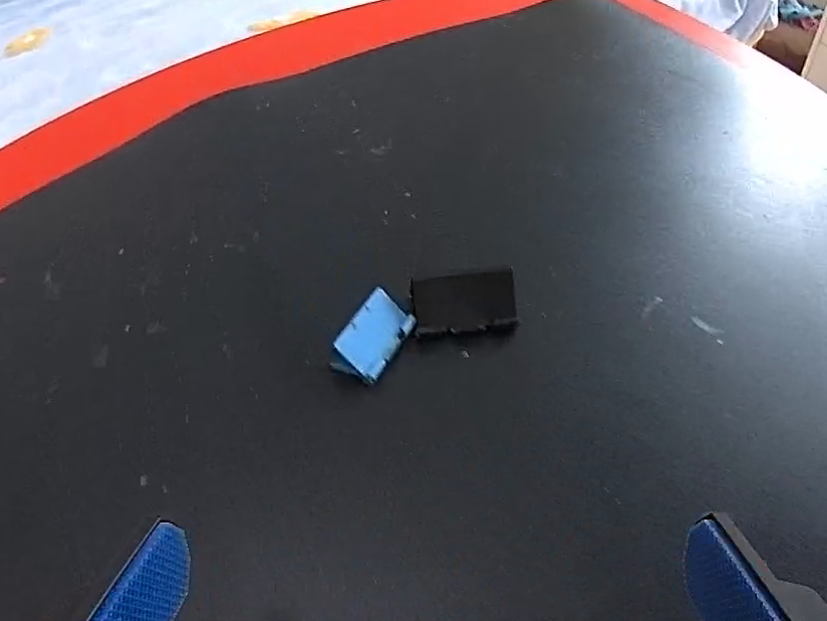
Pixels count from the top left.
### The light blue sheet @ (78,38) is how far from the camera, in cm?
54.9 cm, roughly.

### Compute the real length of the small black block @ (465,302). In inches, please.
Looks like 1.6 in.

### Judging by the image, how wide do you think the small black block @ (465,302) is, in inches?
Best guess: 1.0 in.

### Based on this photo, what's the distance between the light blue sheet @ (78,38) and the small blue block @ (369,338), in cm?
The distance is about 61.4 cm.

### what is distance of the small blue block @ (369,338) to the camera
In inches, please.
Roughly 8.9 in.

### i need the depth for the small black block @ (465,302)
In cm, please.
The depth is 23.6 cm.

